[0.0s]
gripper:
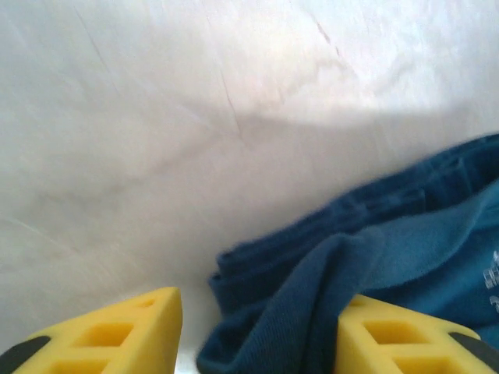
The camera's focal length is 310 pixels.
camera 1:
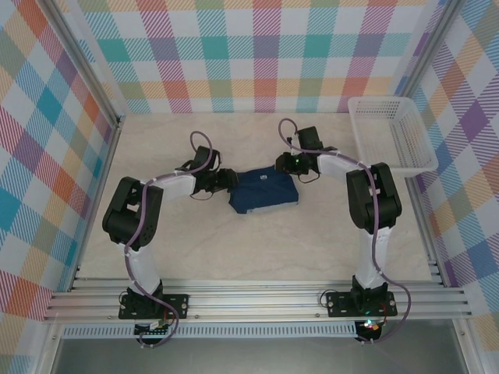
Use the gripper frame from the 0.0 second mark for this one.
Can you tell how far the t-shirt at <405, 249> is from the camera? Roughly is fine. 8 cm.
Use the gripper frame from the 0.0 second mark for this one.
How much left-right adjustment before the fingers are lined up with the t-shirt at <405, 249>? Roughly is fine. 4 cm right.
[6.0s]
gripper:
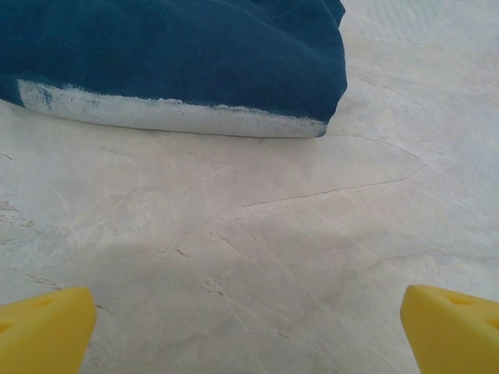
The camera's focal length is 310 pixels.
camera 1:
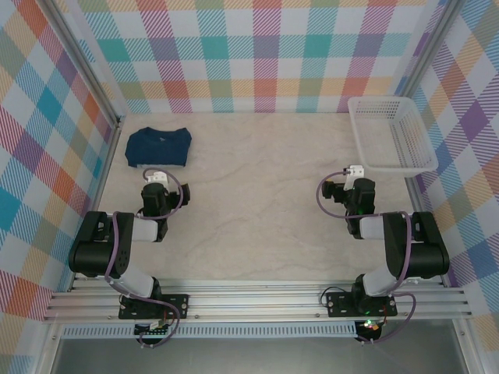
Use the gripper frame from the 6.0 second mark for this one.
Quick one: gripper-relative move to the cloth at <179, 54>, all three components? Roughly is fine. 4 cm left, then 6 cm up, then 11 cm forward.
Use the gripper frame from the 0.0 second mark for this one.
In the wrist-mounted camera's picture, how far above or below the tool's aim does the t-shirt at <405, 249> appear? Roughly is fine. 2 cm up.
